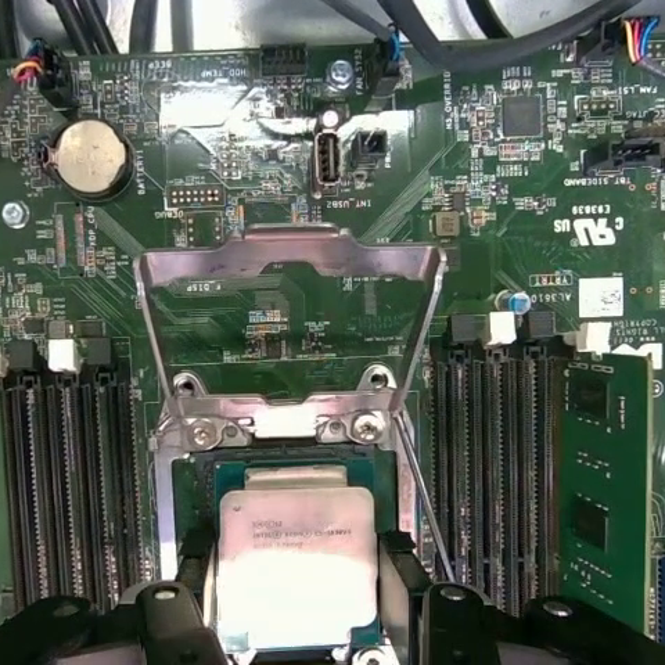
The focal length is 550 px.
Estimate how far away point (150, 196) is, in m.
0.16
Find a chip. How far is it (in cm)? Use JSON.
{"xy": [522, 111], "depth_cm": 15.6}
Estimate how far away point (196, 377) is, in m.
0.16
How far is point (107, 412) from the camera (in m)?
0.16
